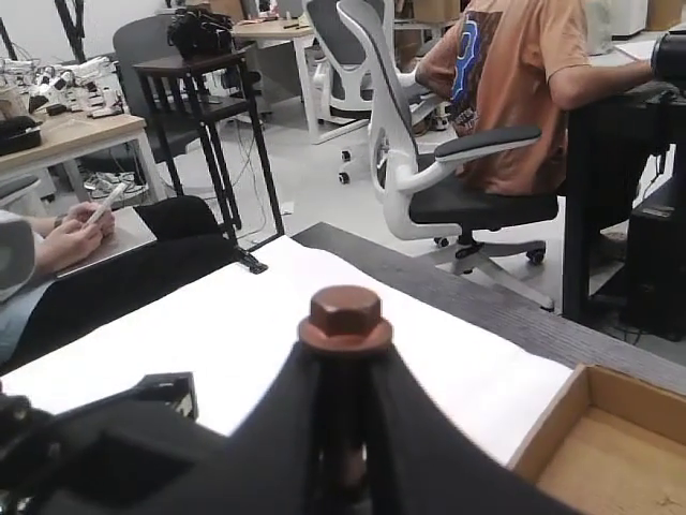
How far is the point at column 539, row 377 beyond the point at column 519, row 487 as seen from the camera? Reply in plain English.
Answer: Seen from the camera, the point at column 539, row 377 lies further off than the point at column 519, row 487 by about 0.41 m.
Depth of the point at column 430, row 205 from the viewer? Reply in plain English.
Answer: The estimated depth of the point at column 430, row 205 from the camera is 1.56 m.
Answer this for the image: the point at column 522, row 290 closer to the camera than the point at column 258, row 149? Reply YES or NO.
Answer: YES.
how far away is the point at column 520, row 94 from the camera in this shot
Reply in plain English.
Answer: Seen from the camera, the point at column 520, row 94 lies at a depth of 1.36 m.
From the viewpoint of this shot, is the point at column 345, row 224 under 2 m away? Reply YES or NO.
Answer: NO.
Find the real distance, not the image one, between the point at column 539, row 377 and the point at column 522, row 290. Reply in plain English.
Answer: As the crow flies, the point at column 539, row 377 to the point at column 522, row 290 is 1.31 m.
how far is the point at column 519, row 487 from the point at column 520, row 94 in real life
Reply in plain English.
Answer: In the real scene, the point at column 520, row 94 and the point at column 519, row 487 are separated by 1.42 m, point to point.
